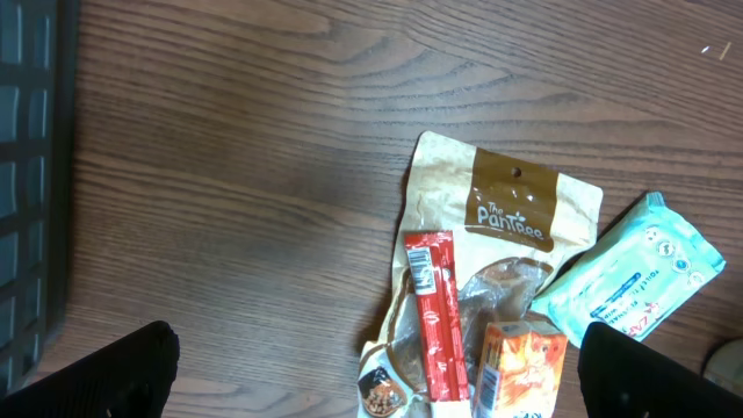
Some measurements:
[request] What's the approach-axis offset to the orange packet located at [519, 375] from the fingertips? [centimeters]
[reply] 11 centimeters
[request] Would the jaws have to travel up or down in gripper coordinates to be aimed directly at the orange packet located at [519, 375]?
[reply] Down
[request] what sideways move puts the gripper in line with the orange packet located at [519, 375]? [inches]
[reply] Right: 4 inches
